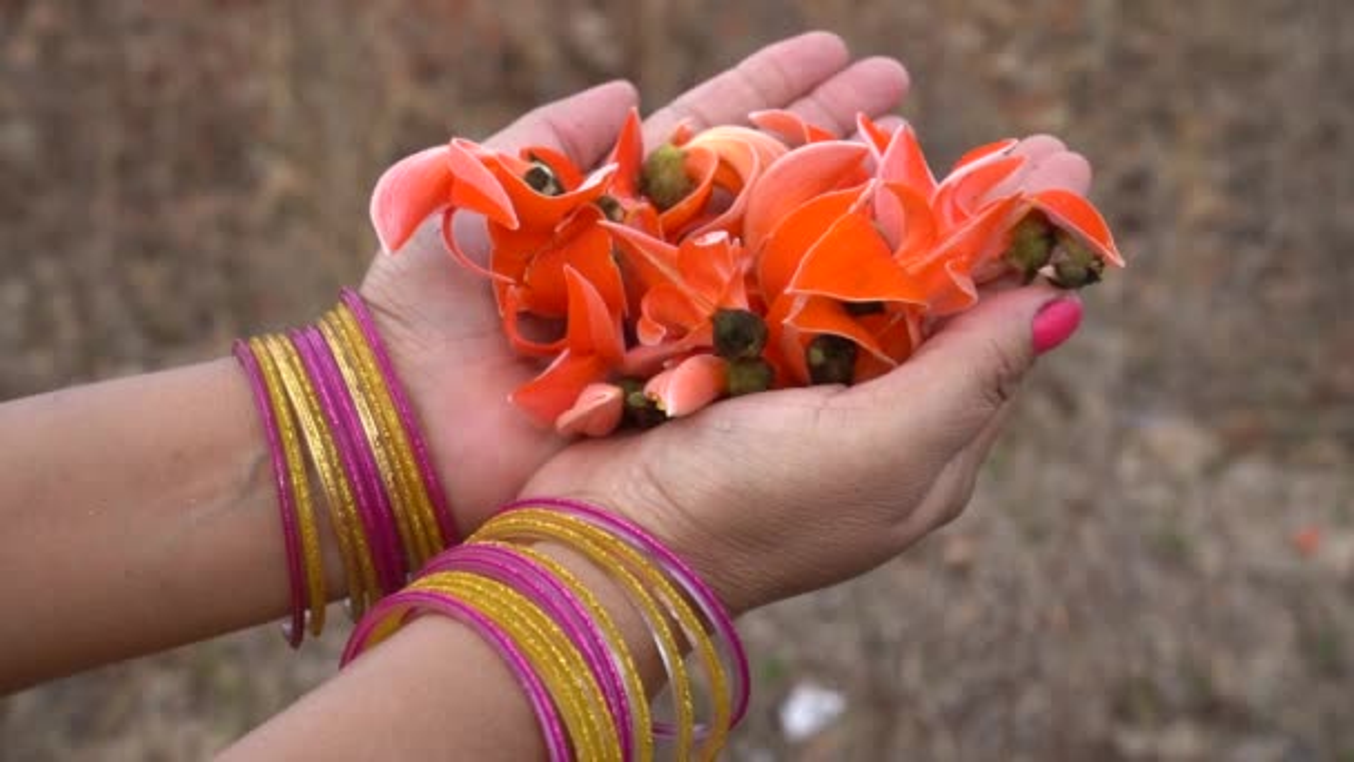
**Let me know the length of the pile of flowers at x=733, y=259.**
151 millimetres

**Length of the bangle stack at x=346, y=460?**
61 millimetres

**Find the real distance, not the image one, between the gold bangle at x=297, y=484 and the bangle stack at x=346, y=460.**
11 millimetres

